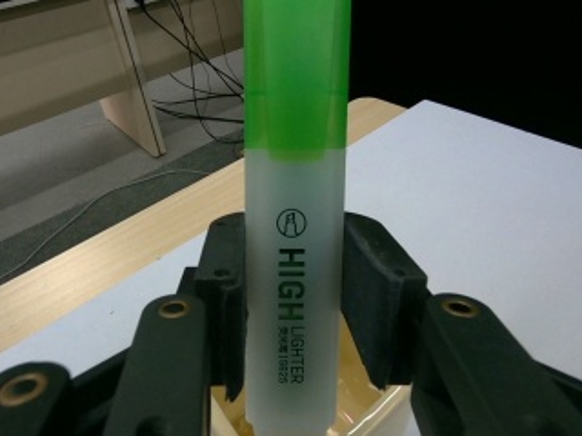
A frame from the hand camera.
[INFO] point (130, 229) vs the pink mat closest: pink mat not visible
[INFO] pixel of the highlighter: (295, 198)
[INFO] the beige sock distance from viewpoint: not visible
